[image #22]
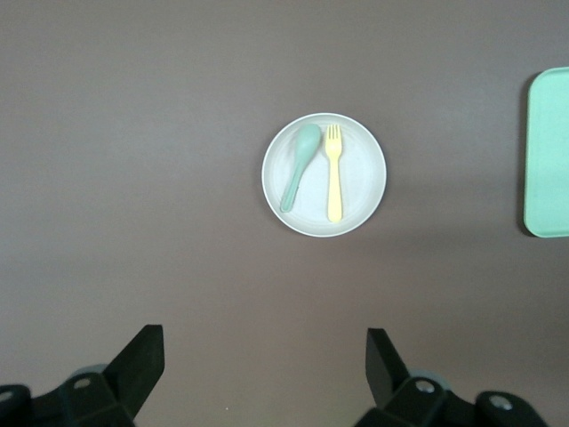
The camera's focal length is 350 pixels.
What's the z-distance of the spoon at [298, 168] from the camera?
22.4in.
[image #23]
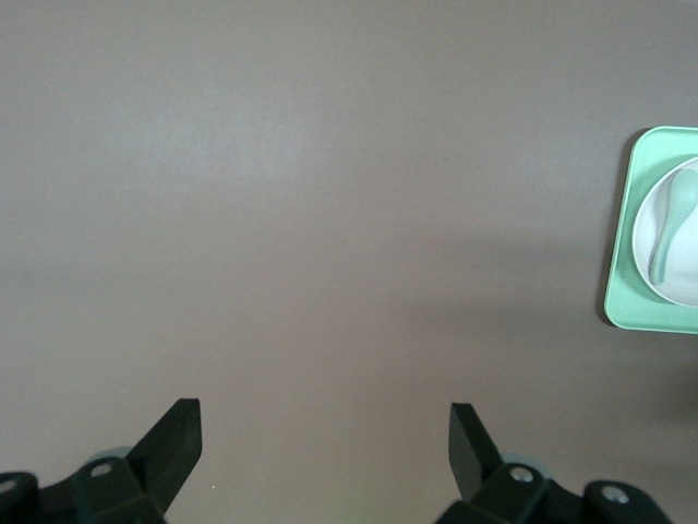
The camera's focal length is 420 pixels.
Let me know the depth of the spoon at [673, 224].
21.2in.
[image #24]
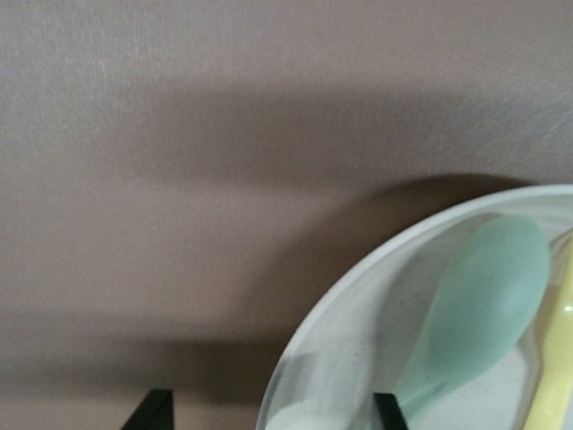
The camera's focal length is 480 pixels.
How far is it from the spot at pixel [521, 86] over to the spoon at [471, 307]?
3.1in.
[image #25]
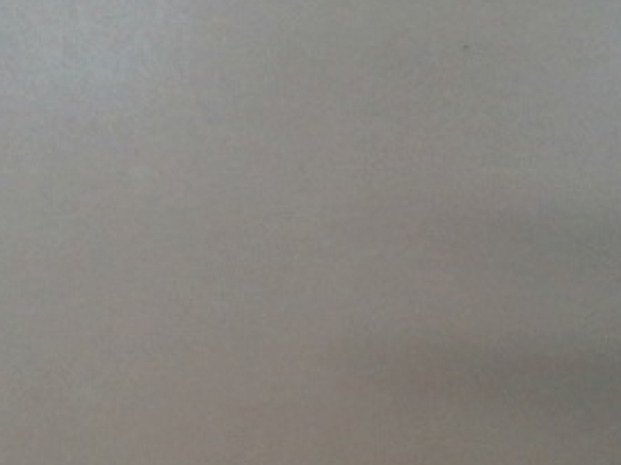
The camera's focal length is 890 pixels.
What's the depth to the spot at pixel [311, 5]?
21.9in.
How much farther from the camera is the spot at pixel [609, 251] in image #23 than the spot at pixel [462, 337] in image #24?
15.7in.
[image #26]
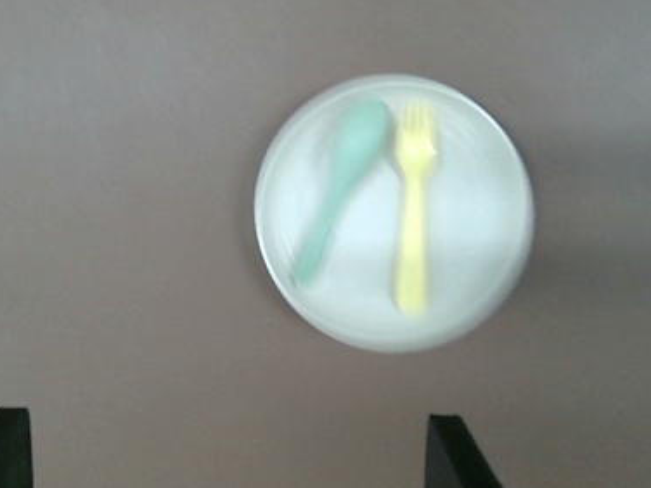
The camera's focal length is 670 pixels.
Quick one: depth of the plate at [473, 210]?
20.5in.
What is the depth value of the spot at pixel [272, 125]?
19.9in.
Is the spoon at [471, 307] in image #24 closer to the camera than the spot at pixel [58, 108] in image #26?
Yes.
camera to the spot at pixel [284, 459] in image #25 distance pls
23.3in.
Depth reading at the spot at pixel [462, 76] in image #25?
22.2in.
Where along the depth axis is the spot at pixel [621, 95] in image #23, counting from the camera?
20.8in.
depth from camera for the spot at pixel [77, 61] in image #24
6.0in.
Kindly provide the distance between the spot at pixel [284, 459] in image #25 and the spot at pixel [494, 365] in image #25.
6.0in.
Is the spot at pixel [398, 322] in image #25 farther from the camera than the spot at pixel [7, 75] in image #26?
Yes.
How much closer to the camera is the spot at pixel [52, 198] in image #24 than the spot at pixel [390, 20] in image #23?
14.3in.
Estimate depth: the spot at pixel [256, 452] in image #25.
23.3in.
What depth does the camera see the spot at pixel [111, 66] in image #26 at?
19.4in.
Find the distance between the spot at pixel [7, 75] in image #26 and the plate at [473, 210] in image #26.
14.7in.
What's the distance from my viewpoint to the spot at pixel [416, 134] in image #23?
21.5in.
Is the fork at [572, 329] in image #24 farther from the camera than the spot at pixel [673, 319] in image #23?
No.
